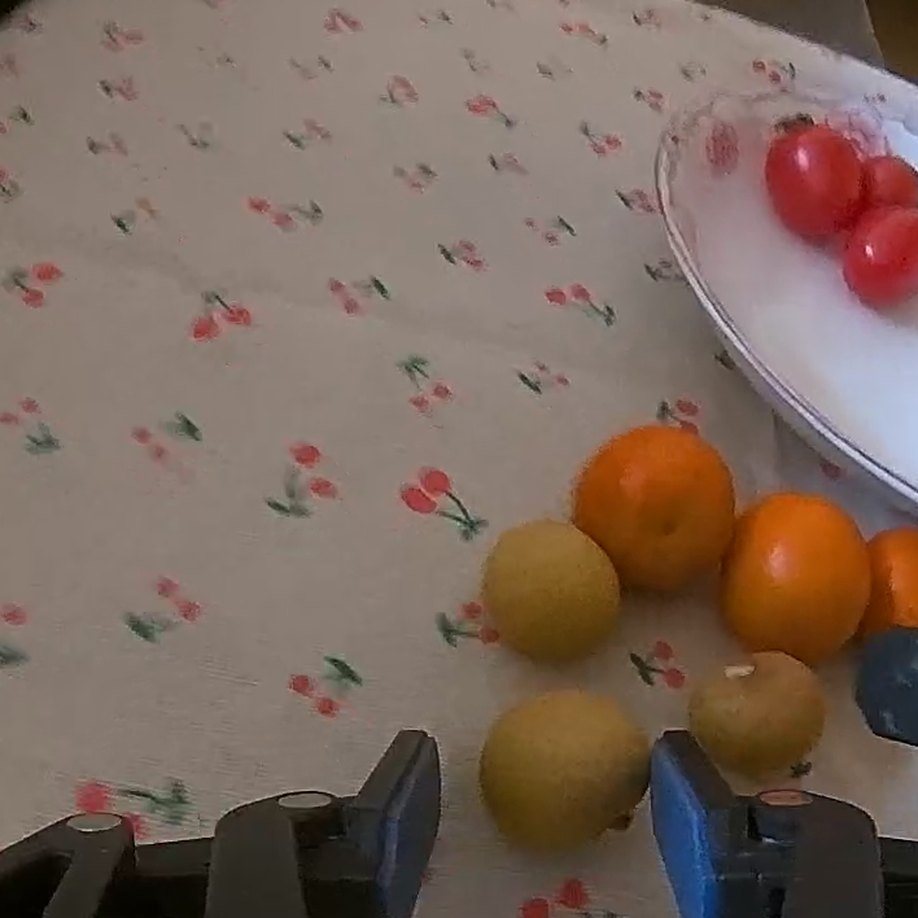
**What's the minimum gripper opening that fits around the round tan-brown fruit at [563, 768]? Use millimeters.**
To grasp the round tan-brown fruit at [563, 768], the gripper must open about 30 mm.

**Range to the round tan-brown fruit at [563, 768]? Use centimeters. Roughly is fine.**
The round tan-brown fruit at [563, 768] appears at a camera distance of 16 cm.

